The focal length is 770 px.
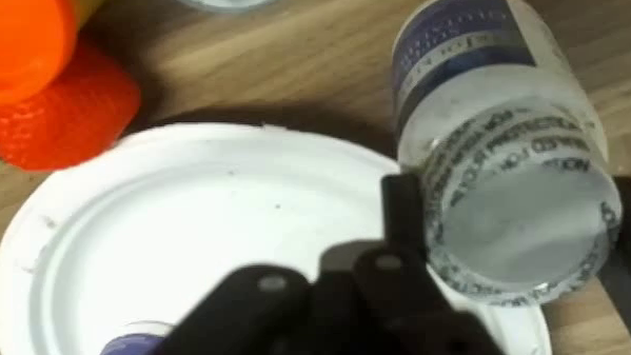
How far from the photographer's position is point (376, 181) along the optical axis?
258 millimetres

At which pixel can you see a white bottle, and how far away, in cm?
(472, 63), 17.3 cm

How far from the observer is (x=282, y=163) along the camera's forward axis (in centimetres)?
25.9

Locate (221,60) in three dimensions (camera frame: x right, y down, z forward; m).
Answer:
(-0.031, -0.040, 0.262)

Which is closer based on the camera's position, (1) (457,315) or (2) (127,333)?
(1) (457,315)

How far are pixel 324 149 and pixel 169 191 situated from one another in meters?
0.068

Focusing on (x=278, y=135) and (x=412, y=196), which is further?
(x=278, y=135)

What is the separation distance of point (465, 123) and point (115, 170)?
149mm

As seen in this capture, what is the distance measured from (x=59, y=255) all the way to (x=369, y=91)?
0.446ft

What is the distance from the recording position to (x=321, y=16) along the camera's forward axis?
0.247 metres

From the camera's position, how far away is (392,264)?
0.126m

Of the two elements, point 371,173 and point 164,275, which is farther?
point 164,275

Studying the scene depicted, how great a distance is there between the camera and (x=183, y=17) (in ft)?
0.837

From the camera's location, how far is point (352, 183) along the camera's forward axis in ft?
0.853

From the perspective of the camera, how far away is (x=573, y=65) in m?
0.242

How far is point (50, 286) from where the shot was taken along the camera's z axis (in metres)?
0.313

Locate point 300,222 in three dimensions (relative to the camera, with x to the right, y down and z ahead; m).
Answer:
(-0.005, 0.017, 0.292)

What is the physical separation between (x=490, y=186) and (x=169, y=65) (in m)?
0.148
